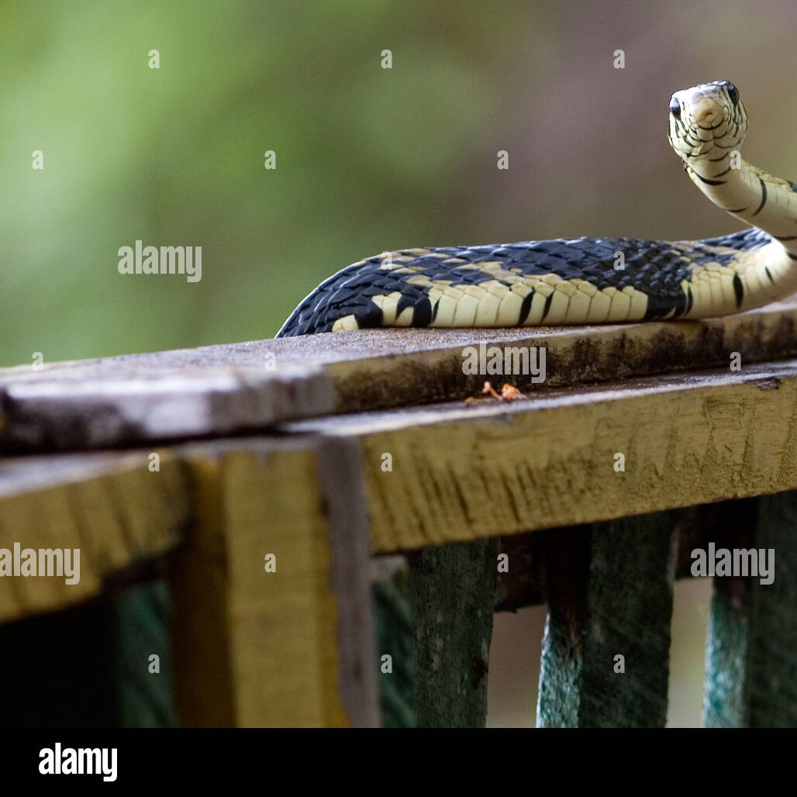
Question: is the weathered wood plank seen at column 263, row 607 thinner than 9 cm across
Answer: Yep.

Question: camera to the green painted wooden slat seen at column 774, row 615 distance pls
Answer in centimetres.
Answer: 85.4 cm.

Question: Estimate how far from the lens the weathered wood plank seen at column 263, row 607 is. Answer in centimetres.
Answer: 58.0 cm.

